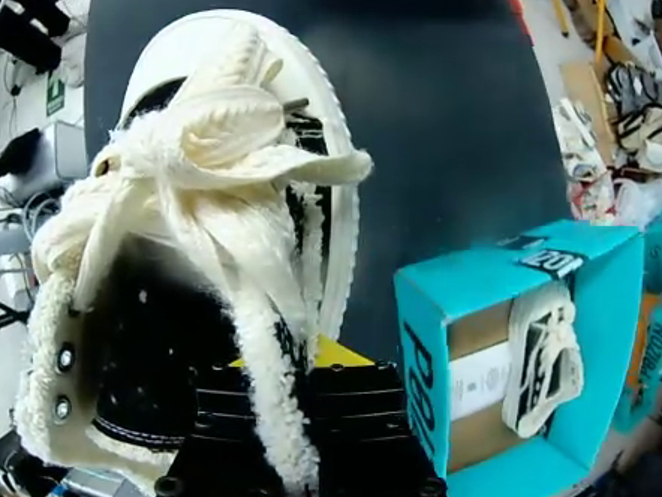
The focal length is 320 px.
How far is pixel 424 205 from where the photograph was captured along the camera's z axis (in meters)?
0.368

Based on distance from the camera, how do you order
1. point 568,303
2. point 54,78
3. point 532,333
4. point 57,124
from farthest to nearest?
point 54,78 → point 57,124 → point 532,333 → point 568,303

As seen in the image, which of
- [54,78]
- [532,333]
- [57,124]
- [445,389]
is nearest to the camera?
[445,389]

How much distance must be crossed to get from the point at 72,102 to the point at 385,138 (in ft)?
4.817

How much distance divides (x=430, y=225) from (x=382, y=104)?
0.517 feet

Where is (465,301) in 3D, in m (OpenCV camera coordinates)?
(0.108, 0.044, 0.235)

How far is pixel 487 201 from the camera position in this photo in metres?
0.371

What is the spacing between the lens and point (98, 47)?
308 millimetres

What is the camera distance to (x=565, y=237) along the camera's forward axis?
298mm

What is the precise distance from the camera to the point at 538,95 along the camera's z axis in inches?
13.94

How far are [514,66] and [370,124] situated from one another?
0.825 ft

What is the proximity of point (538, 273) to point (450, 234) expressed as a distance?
0.149 meters

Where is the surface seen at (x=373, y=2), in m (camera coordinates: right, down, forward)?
(0.065, -0.326, 0.326)

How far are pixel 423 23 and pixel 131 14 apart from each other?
1.416ft

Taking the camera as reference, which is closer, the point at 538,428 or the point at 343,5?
the point at 343,5

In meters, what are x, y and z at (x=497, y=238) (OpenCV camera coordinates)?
(0.222, -0.009, 0.379)

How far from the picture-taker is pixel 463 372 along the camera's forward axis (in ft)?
1.311

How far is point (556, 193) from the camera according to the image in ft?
1.232

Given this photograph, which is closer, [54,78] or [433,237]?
[433,237]

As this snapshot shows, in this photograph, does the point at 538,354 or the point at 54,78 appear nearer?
the point at 538,354

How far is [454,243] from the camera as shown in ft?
1.234

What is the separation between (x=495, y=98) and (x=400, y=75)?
13.9cm

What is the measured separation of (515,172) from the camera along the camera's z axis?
1.209ft
